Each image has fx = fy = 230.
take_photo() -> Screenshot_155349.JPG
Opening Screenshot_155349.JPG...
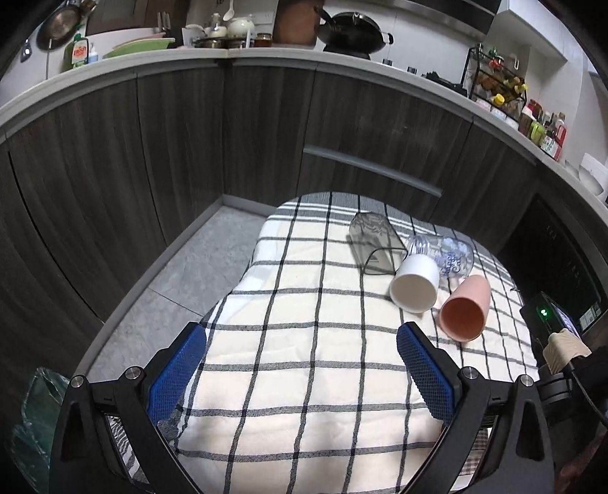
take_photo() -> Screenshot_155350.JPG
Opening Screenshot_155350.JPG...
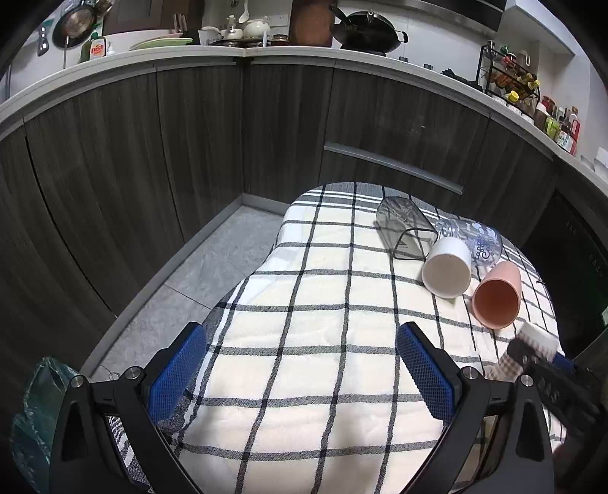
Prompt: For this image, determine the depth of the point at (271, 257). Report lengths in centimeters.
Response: Around 29.4 centimeters.

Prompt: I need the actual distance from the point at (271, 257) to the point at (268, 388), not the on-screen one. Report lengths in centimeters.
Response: Roughly 16.1 centimeters.

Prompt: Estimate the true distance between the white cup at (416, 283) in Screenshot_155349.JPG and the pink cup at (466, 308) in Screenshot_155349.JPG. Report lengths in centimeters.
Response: It's about 10.0 centimeters.

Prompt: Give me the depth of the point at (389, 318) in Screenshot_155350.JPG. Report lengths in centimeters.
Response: Somewhere near 24.2 centimeters.

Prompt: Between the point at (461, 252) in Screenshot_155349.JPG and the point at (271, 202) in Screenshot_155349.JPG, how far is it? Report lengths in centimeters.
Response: That's roughly 90.7 centimeters.

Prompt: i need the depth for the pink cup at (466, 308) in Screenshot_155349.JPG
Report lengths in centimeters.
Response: Maybe 27.5 centimeters.

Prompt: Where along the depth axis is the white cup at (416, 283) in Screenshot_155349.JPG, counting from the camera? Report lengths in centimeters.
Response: That's 27.6 centimeters.

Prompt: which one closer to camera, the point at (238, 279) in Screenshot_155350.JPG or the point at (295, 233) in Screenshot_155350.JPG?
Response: the point at (295, 233) in Screenshot_155350.JPG

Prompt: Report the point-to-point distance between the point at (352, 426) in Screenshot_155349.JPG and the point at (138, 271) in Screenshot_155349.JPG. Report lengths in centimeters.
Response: The distance is about 81.8 centimeters.

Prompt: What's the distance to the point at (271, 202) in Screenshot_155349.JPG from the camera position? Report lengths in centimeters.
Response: 108.8 centimeters, roughly.

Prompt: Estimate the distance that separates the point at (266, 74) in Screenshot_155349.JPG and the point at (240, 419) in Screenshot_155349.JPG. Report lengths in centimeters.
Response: My estimate is 98.3 centimeters.

